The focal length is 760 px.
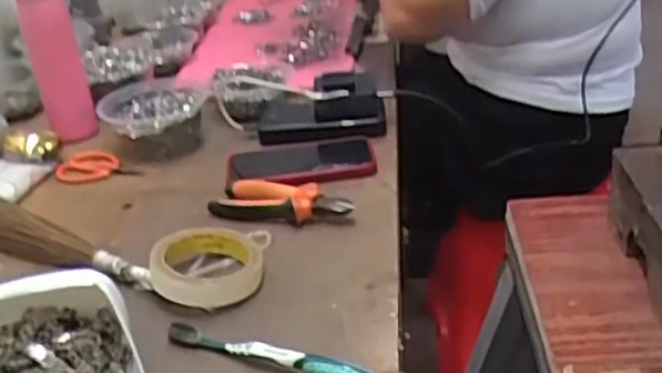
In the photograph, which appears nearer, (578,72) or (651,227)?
(651,227)

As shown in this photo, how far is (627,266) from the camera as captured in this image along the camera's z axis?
707mm

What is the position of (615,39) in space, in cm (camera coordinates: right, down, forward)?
(42.5, -21.9, 113.5)

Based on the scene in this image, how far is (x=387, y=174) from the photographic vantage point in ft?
2.722

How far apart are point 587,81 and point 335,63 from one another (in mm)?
382

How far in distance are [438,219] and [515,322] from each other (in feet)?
1.912

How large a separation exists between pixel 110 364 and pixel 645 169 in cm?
48.8

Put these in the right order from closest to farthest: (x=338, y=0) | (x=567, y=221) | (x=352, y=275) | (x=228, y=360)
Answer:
1. (x=228, y=360)
2. (x=352, y=275)
3. (x=567, y=221)
4. (x=338, y=0)

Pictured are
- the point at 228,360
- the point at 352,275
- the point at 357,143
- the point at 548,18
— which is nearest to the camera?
the point at 228,360

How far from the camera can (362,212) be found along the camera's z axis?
0.755 m

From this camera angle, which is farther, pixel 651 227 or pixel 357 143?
pixel 357 143

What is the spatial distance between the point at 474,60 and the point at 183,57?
474 millimetres

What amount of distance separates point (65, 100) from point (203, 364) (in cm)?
54.6

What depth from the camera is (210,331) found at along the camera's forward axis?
1.987ft

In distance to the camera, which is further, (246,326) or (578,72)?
(578,72)

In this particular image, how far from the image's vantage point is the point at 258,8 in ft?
4.892

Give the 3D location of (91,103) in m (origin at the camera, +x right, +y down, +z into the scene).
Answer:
(-0.313, -0.108, 0.979)

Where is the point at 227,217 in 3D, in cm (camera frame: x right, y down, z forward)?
(-10.6, 3.1, 77.5)

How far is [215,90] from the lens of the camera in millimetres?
1002

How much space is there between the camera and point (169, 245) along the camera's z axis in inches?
27.11

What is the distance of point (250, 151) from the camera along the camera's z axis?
925 mm

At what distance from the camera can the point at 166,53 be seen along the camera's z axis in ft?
3.906

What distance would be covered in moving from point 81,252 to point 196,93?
366 millimetres
